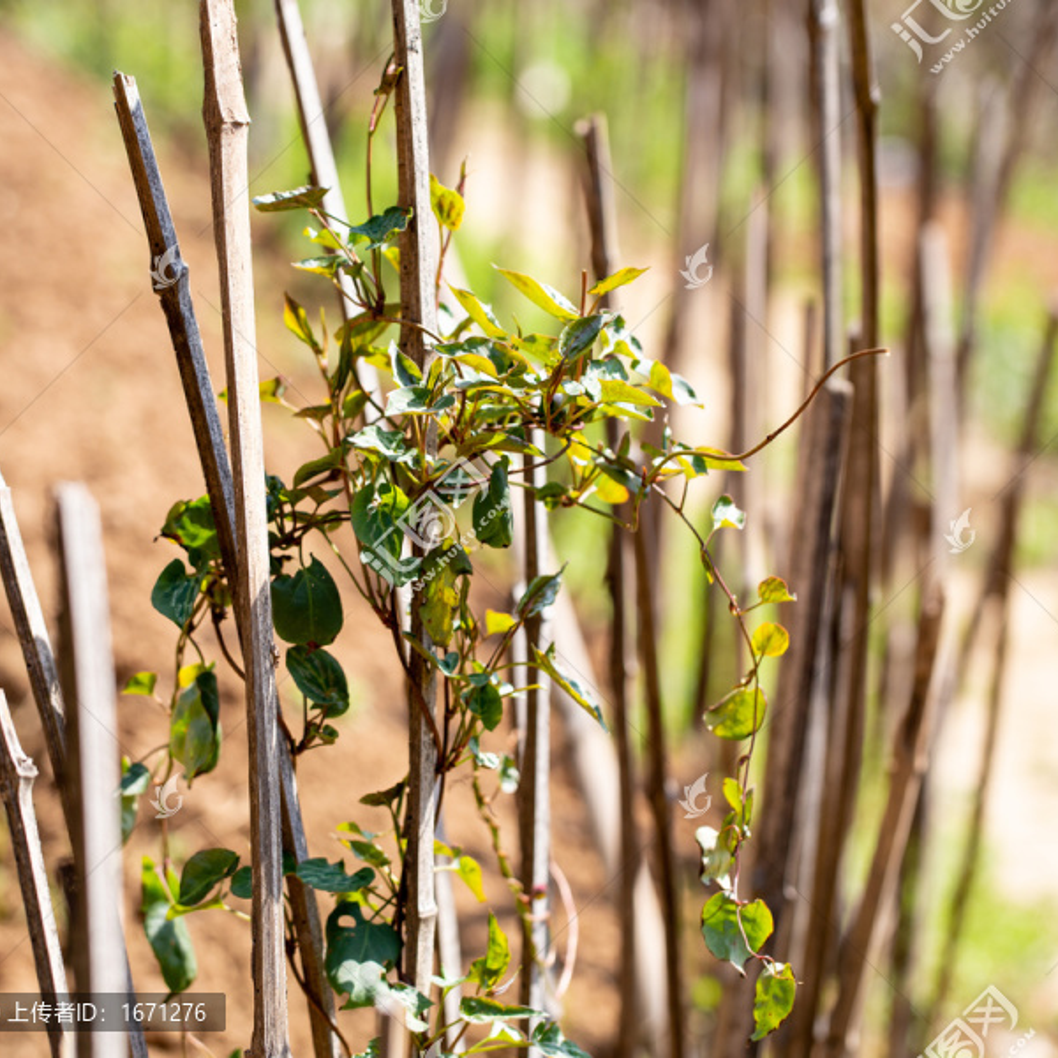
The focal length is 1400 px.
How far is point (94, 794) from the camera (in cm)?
43.6
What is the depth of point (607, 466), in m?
0.572
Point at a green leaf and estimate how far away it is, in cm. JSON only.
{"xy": [166, 931], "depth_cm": 60.3}
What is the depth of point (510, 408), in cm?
53.8
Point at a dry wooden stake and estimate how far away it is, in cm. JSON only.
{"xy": [1000, 656], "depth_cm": 104.8}
